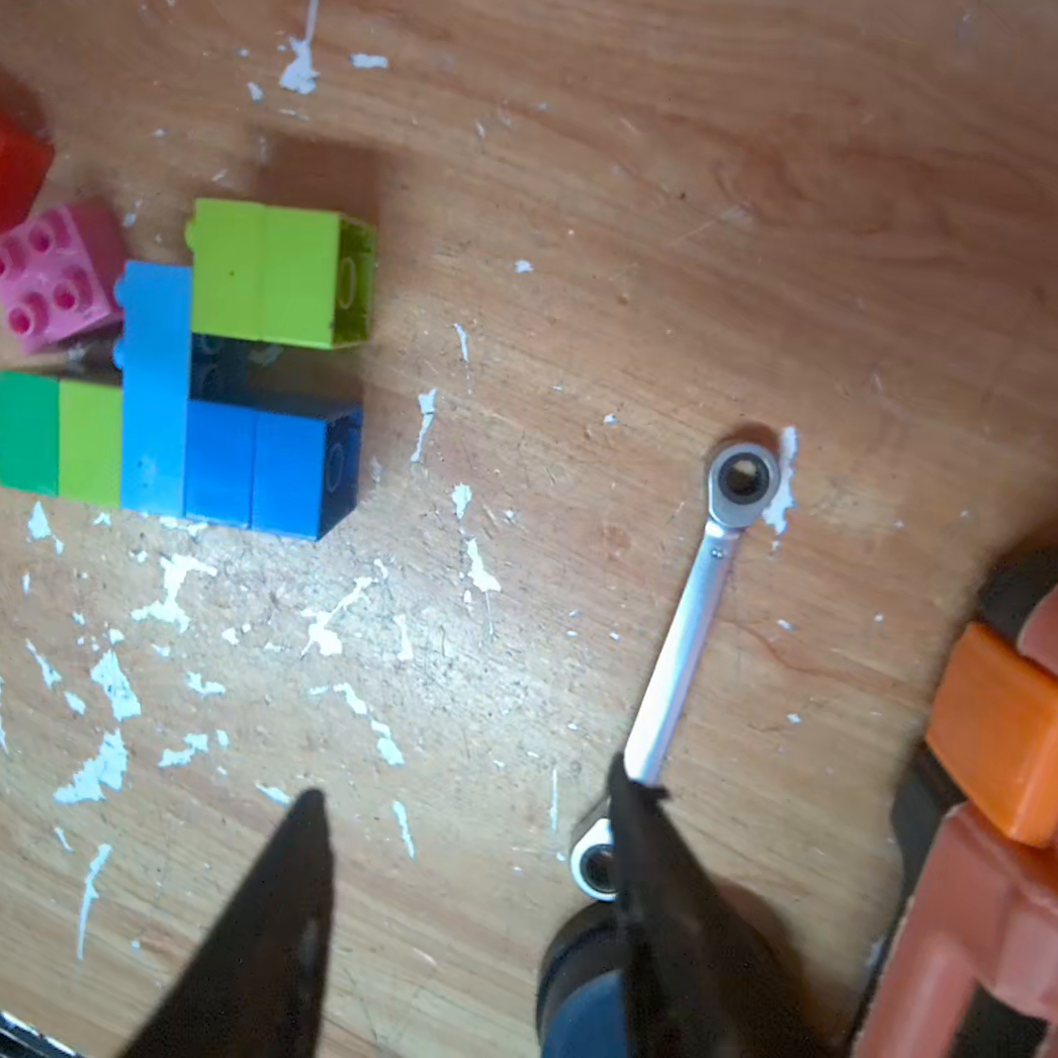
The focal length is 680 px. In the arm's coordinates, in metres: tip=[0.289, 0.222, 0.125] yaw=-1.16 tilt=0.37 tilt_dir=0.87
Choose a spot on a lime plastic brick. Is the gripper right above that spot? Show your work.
Lime plastic brick: pixel (281, 263)
Where the gripper would land: (542, 568)
Error right in the image ≈ -0.064 m
Error up in the image ≈ 0.080 m
Image right, in the arm's axes = (cos(yaw), sin(yaw)) = (cos(-1.16), sin(-1.16)) = (0.399, -0.917)
Image up, in the arm's axes = (-sin(yaw), cos(yaw)) = (0.917, 0.399)
Move = error right · image right + error up · image up = -0.064 · (0.399, -0.917) + 0.080 · (0.917, 0.399) = (0.048, 0.091) m
Target = tip + move = (0.289, 0.222) + (0.048, 0.091) = (0.337, 0.313) m
Distance to move = √(0.048² + 0.091²) = 0.103 m
Lined up (within 0.02 m)? 0.103 ≥ 0.02, so no
